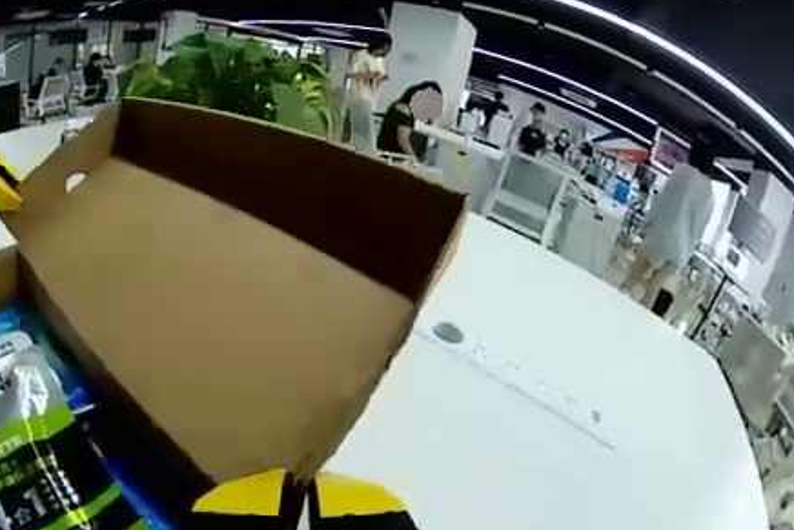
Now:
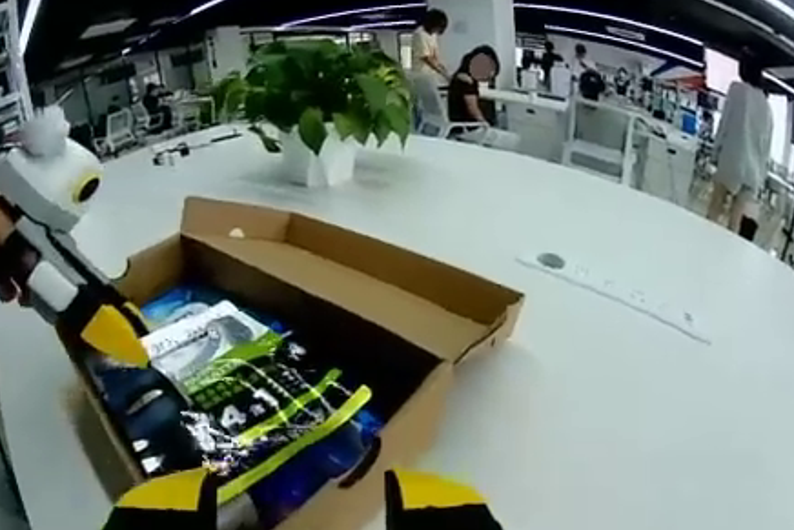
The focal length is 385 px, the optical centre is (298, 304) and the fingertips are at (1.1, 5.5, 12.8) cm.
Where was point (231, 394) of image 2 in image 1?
[2, 486]
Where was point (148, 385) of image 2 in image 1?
out of view
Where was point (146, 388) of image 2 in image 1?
out of view
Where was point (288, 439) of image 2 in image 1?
out of view
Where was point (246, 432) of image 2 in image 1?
out of view
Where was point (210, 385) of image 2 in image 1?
out of view
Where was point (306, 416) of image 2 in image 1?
out of view
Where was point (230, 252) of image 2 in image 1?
[47, 284]
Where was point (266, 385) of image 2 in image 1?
[39, 485]
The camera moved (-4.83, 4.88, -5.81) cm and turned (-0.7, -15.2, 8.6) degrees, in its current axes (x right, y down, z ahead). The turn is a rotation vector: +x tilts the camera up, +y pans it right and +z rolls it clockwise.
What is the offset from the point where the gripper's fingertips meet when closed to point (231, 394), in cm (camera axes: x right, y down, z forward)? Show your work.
Same point in image 1: (2, 486)
Lens distortion: too large to triangulate
Depth by eye ≈ 21.3 cm
Right of the camera ≈ -3.8 cm
Down from the camera ≈ 5.1 cm
From the fingertips = (right, down, depth) - fingertips = (-3.8, 5.1, 21.3) - (1.1, 5.5, 12.8) = (-4.9, -0.4, 8.5) cm
Between the fingers? no
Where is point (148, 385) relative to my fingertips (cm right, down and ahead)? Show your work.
Same point in image 1: out of view, so can't triangulate
Depth by eye ≈ 22.6 cm
Right of the camera ≈ -9.5 cm
Down from the camera ≈ 5.1 cm
From the fingertips = (right, down, depth) - fingertips = (-9.5, 5.1, 22.6) - (1.1, 5.5, 12.8) = (-10.6, -0.4, 9.8) cm
Between the fingers? no
